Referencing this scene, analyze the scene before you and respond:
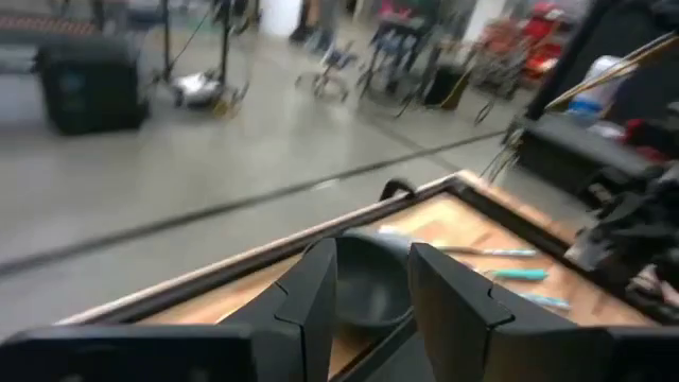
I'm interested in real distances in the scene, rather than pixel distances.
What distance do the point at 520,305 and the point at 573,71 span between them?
142.2cm

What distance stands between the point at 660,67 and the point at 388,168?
1.683m

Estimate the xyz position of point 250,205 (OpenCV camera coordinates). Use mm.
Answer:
(-518, 62, 1945)

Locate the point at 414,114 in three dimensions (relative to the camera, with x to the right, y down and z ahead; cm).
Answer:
(79.3, -88.7, 379.5)

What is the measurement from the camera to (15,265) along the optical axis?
1352 millimetres

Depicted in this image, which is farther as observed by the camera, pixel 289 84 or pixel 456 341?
pixel 289 84

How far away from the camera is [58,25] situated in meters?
2.298

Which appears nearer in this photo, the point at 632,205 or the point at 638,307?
the point at 632,205

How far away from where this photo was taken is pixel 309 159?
2.490 metres

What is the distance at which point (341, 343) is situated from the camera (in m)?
0.386

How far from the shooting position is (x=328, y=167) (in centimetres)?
246.0

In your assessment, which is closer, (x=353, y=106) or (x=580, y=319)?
(x=580, y=319)

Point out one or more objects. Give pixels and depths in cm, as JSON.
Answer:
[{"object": "black bowl", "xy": [365, 278], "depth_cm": 46.3}]

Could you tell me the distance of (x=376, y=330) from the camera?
380 millimetres

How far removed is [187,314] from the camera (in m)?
0.381

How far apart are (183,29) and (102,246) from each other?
2.639 m

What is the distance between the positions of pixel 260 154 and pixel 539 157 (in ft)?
6.008

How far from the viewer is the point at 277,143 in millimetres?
2577
